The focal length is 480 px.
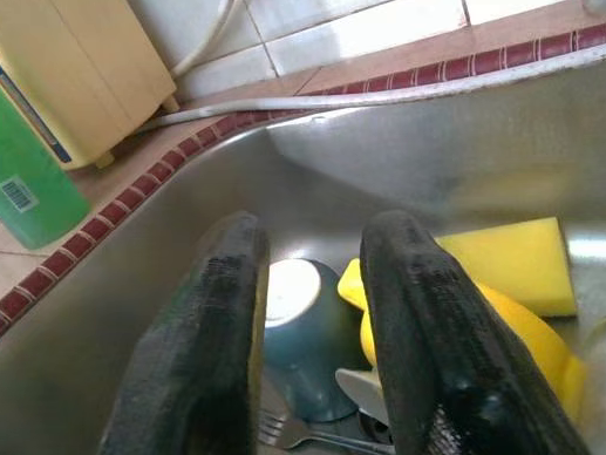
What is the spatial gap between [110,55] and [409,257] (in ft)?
1.438

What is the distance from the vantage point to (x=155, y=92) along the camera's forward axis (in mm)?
473

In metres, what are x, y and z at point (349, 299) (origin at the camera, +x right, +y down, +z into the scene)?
(0.027, 0.042, 0.280)

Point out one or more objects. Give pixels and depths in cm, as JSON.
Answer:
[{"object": "fork", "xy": [319, 436], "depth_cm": 32.4}]

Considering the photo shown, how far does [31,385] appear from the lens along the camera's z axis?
0.295 m

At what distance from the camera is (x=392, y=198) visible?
1.267 ft

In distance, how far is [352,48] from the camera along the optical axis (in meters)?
0.410

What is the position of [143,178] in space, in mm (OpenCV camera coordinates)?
(-134, -41, 390)

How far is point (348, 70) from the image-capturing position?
15.41 inches

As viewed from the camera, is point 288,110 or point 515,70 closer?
point 515,70

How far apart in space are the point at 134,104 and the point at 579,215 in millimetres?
388

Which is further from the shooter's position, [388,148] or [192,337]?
[388,148]

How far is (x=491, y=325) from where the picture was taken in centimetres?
6.4

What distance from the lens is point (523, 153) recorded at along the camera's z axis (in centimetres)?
31.0

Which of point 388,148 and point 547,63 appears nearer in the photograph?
point 547,63

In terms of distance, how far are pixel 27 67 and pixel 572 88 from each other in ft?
1.281

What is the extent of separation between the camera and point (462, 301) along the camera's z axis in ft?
0.220

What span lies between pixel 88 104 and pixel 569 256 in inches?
15.82
